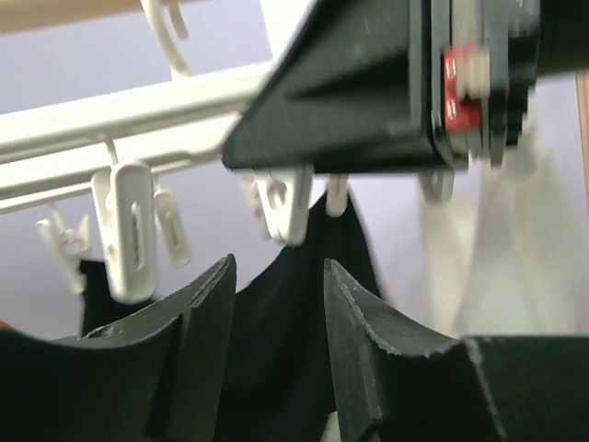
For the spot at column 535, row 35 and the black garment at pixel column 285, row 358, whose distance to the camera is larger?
the black garment at pixel column 285, row 358
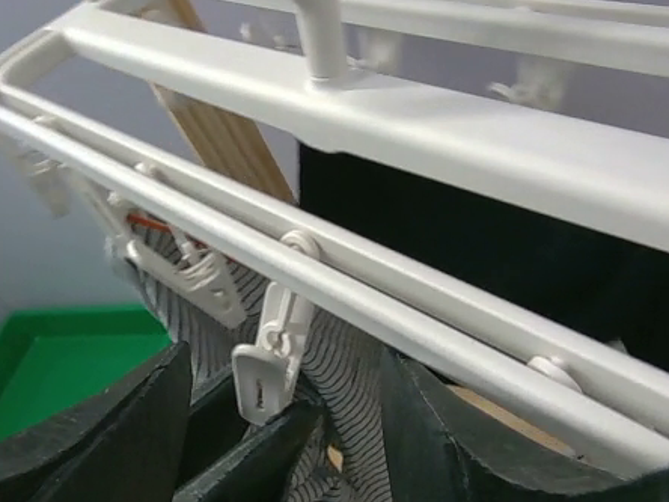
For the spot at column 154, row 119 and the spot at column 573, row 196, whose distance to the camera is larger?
the spot at column 154, row 119
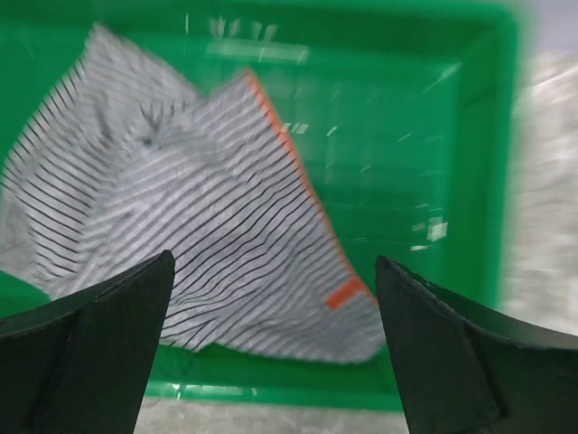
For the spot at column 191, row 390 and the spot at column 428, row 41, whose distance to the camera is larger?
the spot at column 428, row 41
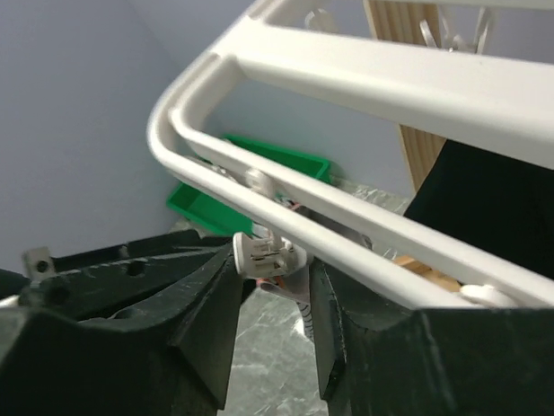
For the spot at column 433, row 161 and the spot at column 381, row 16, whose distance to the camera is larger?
the spot at column 433, row 161
